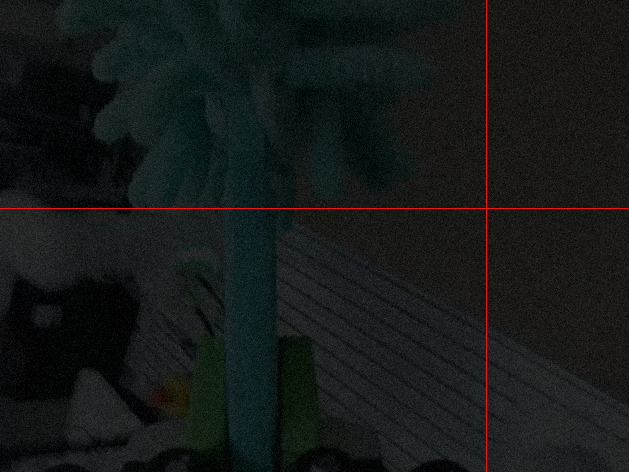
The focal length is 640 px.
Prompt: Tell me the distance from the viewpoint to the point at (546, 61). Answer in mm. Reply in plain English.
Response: The range from the camera to the point at (546, 61) is 627 millimeters.

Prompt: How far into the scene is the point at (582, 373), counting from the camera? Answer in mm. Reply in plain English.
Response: The distance between the lens and the point at (582, 373) is 591 millimeters.

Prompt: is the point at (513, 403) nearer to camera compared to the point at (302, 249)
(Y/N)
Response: Y

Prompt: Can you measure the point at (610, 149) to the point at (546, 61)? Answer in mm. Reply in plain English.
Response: A straight line from the point at (610, 149) to the point at (546, 61) would be 117 millimeters long.

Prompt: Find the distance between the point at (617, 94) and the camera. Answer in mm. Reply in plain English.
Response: The point at (617, 94) is at a depth of 575 millimeters.

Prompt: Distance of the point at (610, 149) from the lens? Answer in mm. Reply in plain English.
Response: The point at (610, 149) appears at a camera distance of 582 millimeters.

